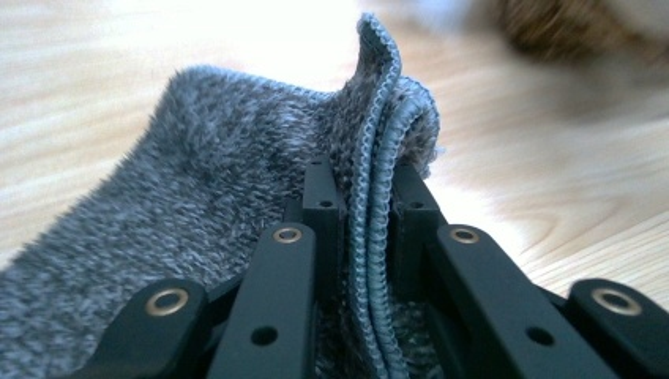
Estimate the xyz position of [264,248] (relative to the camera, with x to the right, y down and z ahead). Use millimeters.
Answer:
(-15, 12, 72)

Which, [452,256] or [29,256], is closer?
[452,256]

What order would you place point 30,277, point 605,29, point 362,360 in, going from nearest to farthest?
point 362,360 < point 30,277 < point 605,29

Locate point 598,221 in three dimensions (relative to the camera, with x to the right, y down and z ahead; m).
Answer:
(0.124, 0.015, 0.160)

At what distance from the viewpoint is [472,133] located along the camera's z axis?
0.19 meters

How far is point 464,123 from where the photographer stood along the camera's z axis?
0.623 feet

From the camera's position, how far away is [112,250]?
12.1 cm

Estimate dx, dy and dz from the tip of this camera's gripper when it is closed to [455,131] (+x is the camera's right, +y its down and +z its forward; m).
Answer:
(0.061, -0.027, 0.079)

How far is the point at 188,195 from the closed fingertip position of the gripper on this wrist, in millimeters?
74

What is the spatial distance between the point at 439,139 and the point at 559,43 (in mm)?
114

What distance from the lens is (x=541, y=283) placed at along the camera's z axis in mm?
141

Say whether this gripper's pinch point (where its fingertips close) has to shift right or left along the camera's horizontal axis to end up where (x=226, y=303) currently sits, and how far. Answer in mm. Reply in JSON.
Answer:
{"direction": "left", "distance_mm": 27}

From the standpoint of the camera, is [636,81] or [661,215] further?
[636,81]

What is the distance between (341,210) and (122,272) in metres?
0.08

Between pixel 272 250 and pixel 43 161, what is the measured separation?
153mm

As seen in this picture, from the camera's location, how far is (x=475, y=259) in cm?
6.8

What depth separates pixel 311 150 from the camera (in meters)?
0.13

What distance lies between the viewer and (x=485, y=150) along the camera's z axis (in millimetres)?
180

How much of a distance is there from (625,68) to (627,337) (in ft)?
0.83

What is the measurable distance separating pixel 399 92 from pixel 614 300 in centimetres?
6.8

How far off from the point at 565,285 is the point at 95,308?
6.88 inches

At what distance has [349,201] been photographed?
9.0 cm

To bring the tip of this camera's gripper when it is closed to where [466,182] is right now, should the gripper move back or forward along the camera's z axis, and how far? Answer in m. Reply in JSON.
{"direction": "forward", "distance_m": 0.060}

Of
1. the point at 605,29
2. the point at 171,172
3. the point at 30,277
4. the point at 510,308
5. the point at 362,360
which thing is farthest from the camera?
the point at 605,29

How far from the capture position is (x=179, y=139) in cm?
15.3

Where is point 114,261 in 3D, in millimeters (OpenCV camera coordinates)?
(-76, 25, 118)
